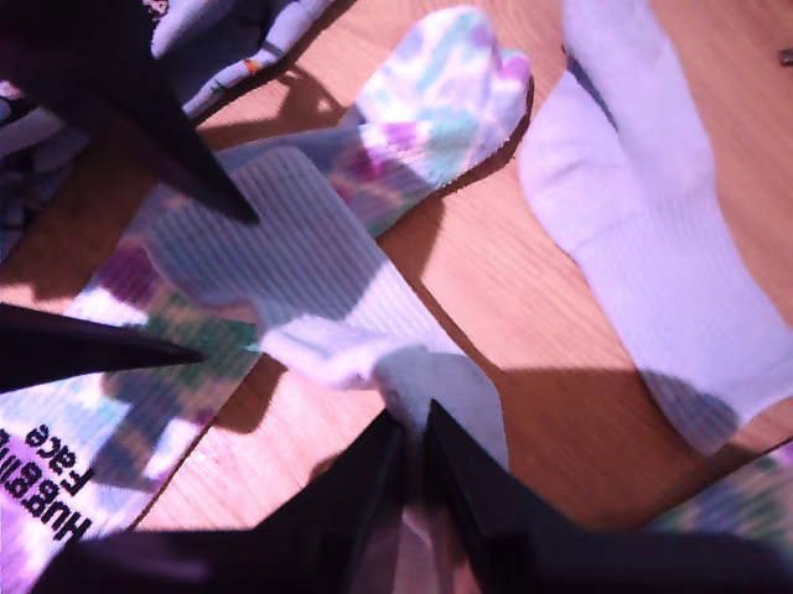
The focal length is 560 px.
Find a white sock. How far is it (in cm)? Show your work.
Position in the image: (623, 192)
Edges: (563, 35), (730, 435)
Apparent size = sqrt((730 - 563)**2 + (435 - 35)**2) = 433 px
Physical size ~ 17.5 cm
Distance from the camera = focal length * physical size / apparent size = 560 * 17.5 / 433 = 22.6 cm
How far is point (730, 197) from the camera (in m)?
0.26
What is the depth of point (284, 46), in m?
0.25
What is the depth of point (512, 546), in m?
0.06
